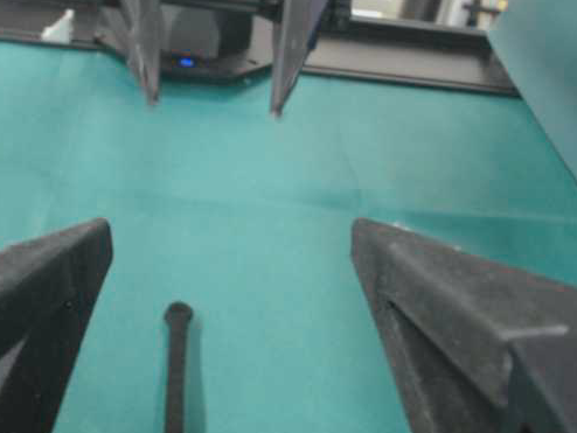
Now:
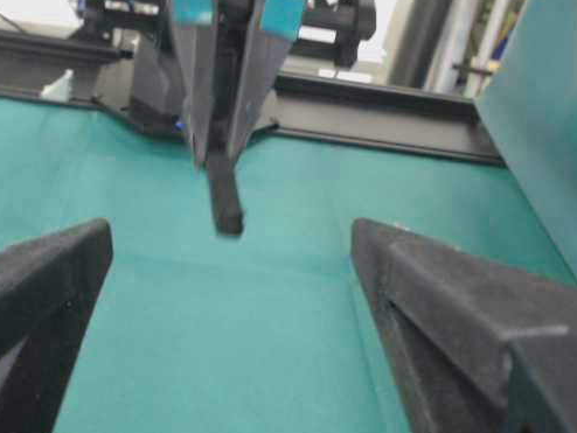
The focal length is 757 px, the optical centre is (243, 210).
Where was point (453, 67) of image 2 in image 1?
[464, 6]
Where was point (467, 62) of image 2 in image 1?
[478, 2]
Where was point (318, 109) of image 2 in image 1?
[326, 45]
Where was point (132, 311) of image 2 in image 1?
[141, 249]
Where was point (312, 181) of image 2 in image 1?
[321, 117]
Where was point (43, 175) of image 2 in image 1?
[47, 117]
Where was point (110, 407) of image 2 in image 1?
[121, 344]
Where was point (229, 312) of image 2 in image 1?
[239, 248]
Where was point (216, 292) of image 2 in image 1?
[226, 229]
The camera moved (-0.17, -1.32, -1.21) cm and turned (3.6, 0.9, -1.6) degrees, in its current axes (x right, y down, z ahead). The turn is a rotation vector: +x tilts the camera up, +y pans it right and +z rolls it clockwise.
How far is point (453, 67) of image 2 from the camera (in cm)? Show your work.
In image 1: (464, 6)
Lens distortion: small
Corrected for the turn = (464, 6) rotated by (-3.6, -0.9, 1.6) degrees = (453, 63)
Shift in y = 63 − 67 = -4 px, too small to triangulate
Depth by eye ≈ 330.9 cm
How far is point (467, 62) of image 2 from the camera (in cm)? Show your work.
In image 1: (478, 2)
Lens distortion: small
Corrected for the turn = (478, 2) rotated by (-3.6, -0.9, 1.6) degrees = (467, 60)
Shift in y = 60 − 62 = -2 px, too small to triangulate
Depth by eye ≈ 343.4 cm
